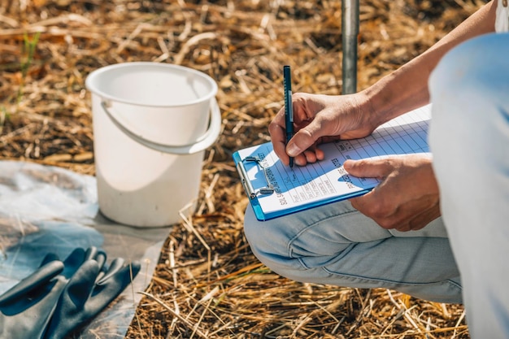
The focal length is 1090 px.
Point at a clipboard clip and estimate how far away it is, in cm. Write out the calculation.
Position in the image: (248, 182)
Endpoints: (243, 158), (262, 193)
Size in pixels = sqrt((262 - 243)**2 + (193 - 158)**2) = 40 px
Physical size ~ 5.4 cm
Depth = focal length * physical size / size in pixels = 1090 * 5.4 / 40 = 147.2 cm
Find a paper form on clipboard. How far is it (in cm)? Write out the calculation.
Position in the image: (328, 171)
Endpoints: (248, 194), (427, 132)
Size in pixels = sqrt((427 - 248)**2 + (194 - 132)**2) = 189 px
Physical size ~ 26.1 cm
Depth = focal length * physical size / size in pixels = 1090 * 26.1 / 189 = 150.5 cm
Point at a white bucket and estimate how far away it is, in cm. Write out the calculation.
Position in the image: (150, 138)
Endpoints: (142, 226), (158, 63)
Size in pixels = sqrt((158 - 142)**2 + (226 - 63)**2) = 164 px
Physical size ~ 28.5 cm
Depth = focal length * physical size / size in pixels = 1090 * 28.5 / 164 = 189.4 cm
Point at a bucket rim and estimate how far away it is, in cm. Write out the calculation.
Position in the image: (151, 64)
Endpoints: (84, 82), (216, 85)
Size in pixels = sqrt((216 - 84)**2 + (85 - 82)**2) = 132 px
Physical size ~ 22.4 cm
Depth = focal length * physical size / size in pixels = 1090 * 22.4 / 132 = 185.0 cm
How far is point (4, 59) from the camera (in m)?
2.490
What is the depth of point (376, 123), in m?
1.579
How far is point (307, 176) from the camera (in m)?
1.483
